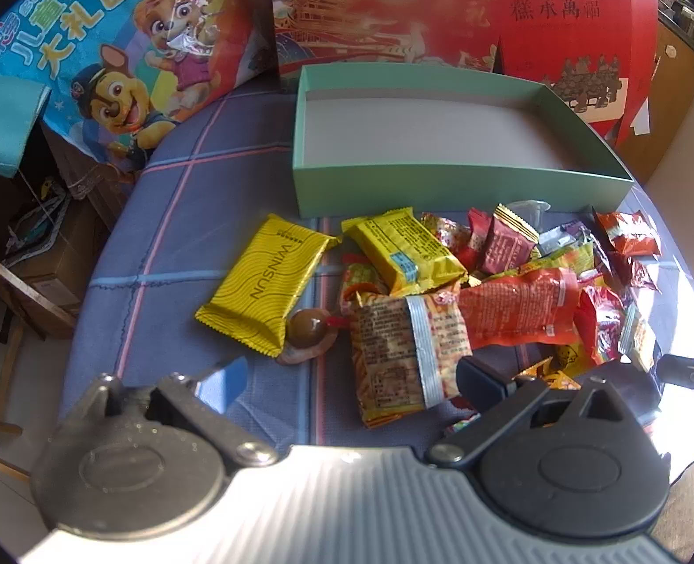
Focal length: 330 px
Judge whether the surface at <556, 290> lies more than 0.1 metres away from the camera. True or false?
true
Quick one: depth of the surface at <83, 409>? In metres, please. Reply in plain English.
From the viewpoint of this photo, the surface at <83, 409> is 0.062 metres away.
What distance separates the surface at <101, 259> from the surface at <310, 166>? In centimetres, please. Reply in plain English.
The segment joining the surface at <101, 259> and the surface at <310, 166> has a length of 23.7 centimetres.
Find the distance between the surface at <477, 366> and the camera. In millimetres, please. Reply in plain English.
The depth of the surface at <477, 366> is 115 millimetres.
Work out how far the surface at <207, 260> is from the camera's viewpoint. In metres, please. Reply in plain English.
From the lens, the surface at <207, 260> is about 0.263 metres away.
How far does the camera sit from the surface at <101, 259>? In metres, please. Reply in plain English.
The camera sees the surface at <101, 259> at a depth of 0.268 metres.
